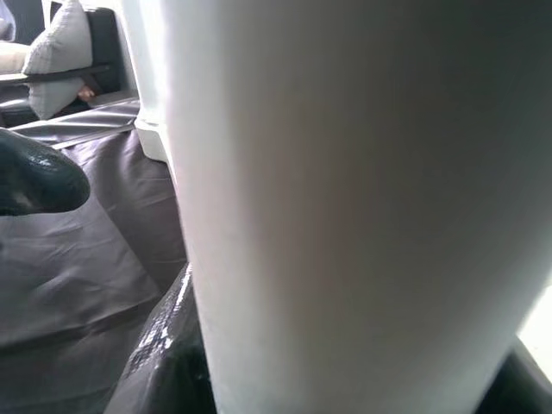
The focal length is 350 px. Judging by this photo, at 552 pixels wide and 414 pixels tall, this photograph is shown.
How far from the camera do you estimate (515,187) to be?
0.04 m

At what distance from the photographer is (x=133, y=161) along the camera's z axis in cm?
32.8

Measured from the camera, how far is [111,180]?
0.987ft

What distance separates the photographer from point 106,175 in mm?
307

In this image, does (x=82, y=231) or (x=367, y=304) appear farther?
(x=82, y=231)

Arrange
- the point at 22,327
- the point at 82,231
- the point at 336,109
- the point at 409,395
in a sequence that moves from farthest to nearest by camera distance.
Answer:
the point at 82,231 > the point at 22,327 > the point at 409,395 > the point at 336,109

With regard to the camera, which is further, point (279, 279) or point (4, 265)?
point (4, 265)

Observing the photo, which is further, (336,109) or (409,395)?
(409,395)

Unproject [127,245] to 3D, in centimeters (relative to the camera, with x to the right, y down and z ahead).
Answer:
(-9.9, 2.7, 23.0)

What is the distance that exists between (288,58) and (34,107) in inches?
46.13

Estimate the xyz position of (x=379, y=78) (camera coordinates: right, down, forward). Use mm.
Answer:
(11, -14, 38)

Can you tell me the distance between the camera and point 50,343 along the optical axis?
0.17m

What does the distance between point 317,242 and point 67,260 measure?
0.22 metres

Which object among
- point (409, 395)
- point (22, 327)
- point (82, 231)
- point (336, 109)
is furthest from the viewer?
point (82, 231)

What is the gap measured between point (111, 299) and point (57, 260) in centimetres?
5.5

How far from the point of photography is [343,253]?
4.7 cm

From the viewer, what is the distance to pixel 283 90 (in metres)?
0.04

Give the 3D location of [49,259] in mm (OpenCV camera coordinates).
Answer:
(-143, 34, 218)

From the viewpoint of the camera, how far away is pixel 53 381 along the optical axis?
0.506 feet

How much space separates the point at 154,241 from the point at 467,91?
0.23m

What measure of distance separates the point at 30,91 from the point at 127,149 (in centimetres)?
83.5

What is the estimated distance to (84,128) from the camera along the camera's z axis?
39.4cm
